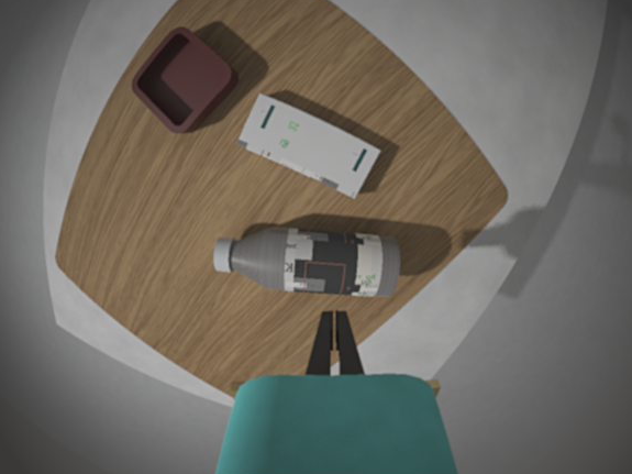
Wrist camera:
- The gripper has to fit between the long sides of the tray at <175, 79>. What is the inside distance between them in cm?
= 6
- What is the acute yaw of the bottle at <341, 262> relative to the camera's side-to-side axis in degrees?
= 5
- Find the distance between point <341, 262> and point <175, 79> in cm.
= 22
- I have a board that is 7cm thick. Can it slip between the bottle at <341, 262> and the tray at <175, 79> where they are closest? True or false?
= true
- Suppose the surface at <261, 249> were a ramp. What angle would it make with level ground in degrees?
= 46
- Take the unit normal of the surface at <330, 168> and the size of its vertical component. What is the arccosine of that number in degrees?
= 0
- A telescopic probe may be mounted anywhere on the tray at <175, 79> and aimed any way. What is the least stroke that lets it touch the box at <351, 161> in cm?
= 3
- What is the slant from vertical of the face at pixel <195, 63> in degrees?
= 90
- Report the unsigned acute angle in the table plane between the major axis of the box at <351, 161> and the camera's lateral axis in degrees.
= 25
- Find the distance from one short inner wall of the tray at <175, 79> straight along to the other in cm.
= 7
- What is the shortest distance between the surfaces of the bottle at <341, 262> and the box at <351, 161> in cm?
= 3
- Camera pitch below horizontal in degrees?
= 70
